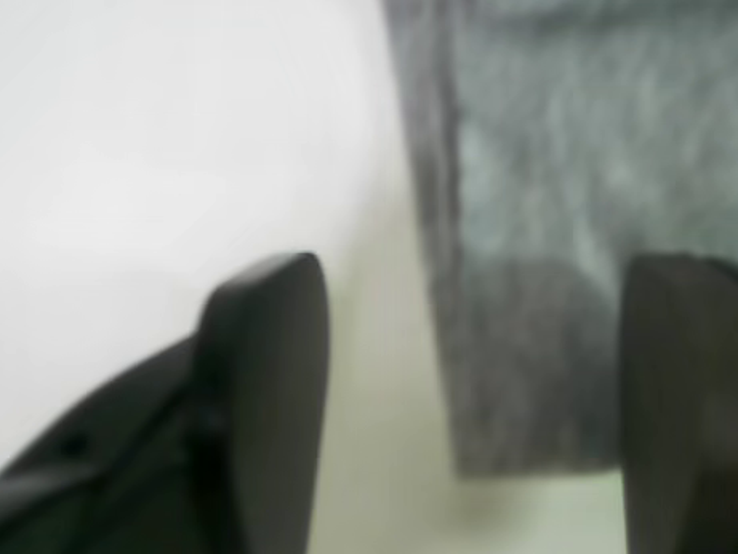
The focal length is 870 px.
Query: What depth does the camera see the point at x=250, y=505 at? (Unit: cm)
Result: 9.1 cm
Query: Can you tell how far the point at x=538, y=386 is from the camera? (Unit: cm)
Result: 12.9 cm
Query: Of the point at x=396, y=34 and the point at x=545, y=409, which one is farther from the camera?
Result: The point at x=396, y=34
Query: Which sits further from the lens, the point at x=393, y=407 or the point at x=82, y=108?
Result: The point at x=82, y=108
Query: Is it more than 30 cm from the camera to the point at x=447, y=463? Answer yes or no.
Result: No
